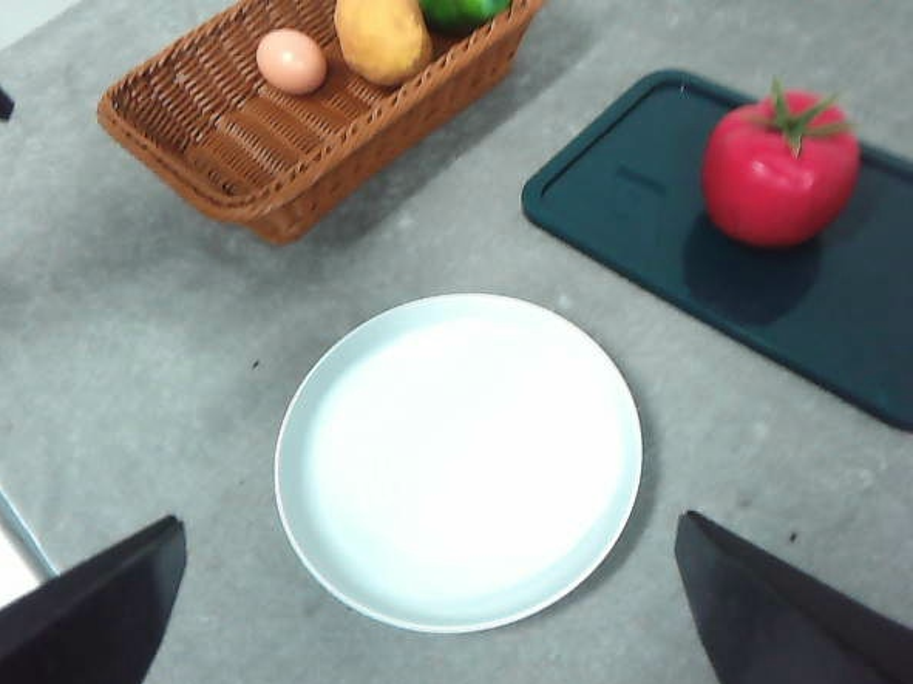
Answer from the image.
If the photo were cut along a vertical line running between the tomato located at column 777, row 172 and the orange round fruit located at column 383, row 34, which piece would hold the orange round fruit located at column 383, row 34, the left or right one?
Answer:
left
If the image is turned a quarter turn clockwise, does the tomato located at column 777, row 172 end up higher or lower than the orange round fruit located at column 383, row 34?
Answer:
lower
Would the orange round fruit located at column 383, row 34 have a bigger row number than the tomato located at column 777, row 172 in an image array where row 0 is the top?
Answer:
no
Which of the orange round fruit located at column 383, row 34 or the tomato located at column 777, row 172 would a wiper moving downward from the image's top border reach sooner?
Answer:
the orange round fruit
